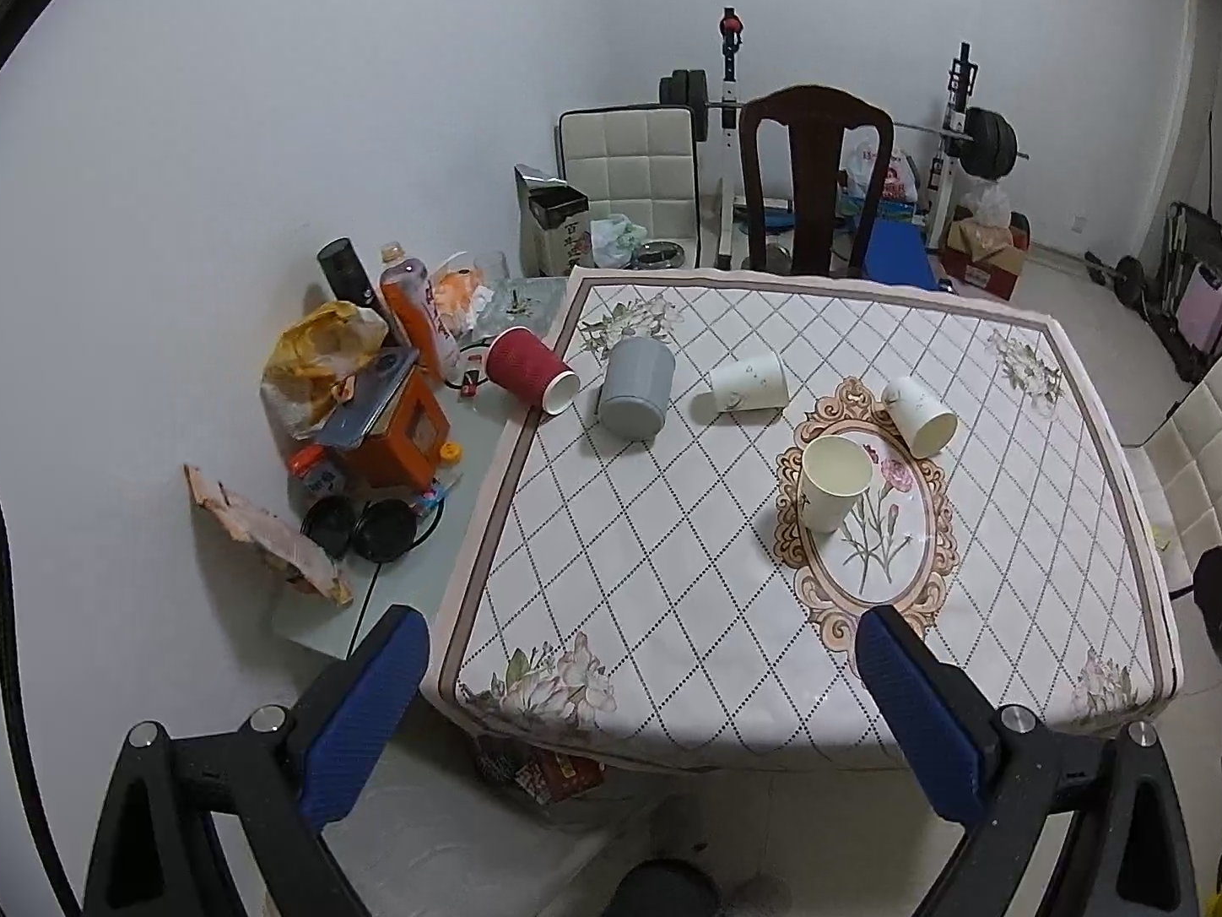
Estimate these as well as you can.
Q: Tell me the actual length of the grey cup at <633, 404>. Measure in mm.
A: Best guess, 123 mm.
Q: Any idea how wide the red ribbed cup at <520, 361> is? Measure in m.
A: Roughly 0.073 m.
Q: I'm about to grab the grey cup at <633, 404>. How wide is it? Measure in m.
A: Something like 0.076 m.
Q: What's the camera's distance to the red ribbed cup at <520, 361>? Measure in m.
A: 0.626 m from the camera.
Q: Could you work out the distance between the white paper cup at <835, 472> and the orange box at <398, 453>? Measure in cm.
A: It comes to 46.3 cm.
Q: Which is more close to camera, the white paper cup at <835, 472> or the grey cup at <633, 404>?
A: The white paper cup is the nearer one.
